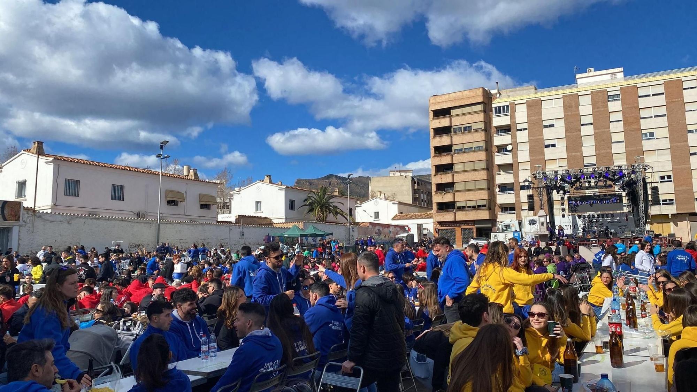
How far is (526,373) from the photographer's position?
9.75 feet

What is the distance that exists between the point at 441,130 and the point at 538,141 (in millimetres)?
10593

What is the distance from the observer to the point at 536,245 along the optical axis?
27.6 meters

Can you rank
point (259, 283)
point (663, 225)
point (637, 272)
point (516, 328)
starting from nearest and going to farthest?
point (516, 328), point (259, 283), point (637, 272), point (663, 225)

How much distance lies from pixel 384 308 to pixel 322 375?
99cm

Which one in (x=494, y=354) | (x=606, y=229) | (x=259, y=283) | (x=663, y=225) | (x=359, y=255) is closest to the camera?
(x=494, y=354)

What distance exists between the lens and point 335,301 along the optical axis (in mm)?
5156

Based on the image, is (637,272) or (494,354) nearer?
(494,354)

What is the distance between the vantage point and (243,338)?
13.0ft

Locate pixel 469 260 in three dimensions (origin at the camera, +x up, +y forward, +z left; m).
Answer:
(-1.27, 8.92, -2.37)

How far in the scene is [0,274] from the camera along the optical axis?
37.1 ft

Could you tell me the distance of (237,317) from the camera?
3.97 metres

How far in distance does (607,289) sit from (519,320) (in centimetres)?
412

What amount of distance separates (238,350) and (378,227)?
45.1 m

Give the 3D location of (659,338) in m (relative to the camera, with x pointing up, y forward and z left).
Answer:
(-1.50, 4.81, -3.28)

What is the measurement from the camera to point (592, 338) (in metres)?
4.65

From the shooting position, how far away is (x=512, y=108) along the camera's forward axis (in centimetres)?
4978

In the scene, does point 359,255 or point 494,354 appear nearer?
point 494,354

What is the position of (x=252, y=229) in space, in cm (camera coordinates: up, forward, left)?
(-254, 3472, 730)

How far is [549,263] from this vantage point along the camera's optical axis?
13.3m

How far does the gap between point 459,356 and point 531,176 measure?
48.9m

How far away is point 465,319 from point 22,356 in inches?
118

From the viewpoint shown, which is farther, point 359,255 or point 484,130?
point 484,130
